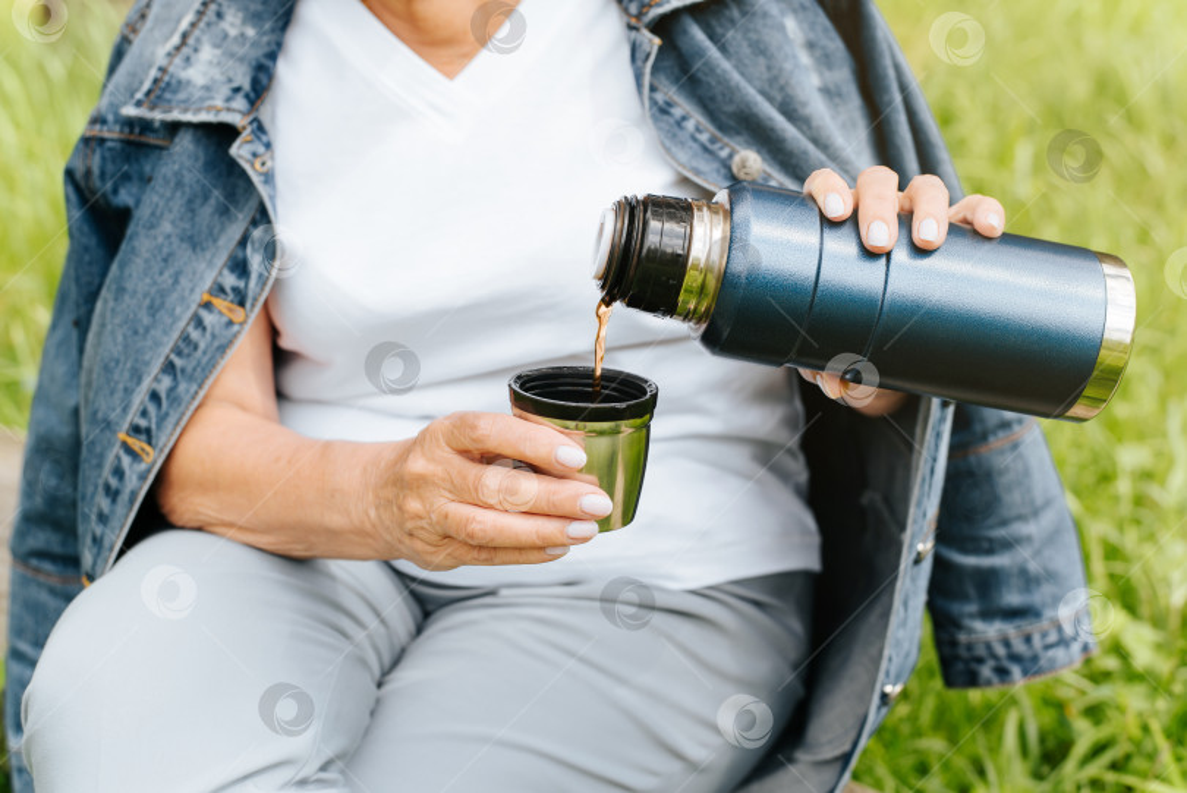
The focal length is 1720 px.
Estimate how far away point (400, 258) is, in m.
0.960
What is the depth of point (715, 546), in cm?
95.6
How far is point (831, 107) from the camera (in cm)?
99.7
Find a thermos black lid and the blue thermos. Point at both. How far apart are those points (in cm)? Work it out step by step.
Thermos black lid: at (644, 252), depth ≈ 77.7 cm
Blue thermos: at (875, 301), depth ≈ 80.5 cm
Offset in the image plane ≈ 11.1 cm
Depth offset = 80.5 - 77.7 = 2.8 cm
Distance = √(offset in the image plane² + depth offset²) = √(11.1² + 2.8²) = 11.4 cm
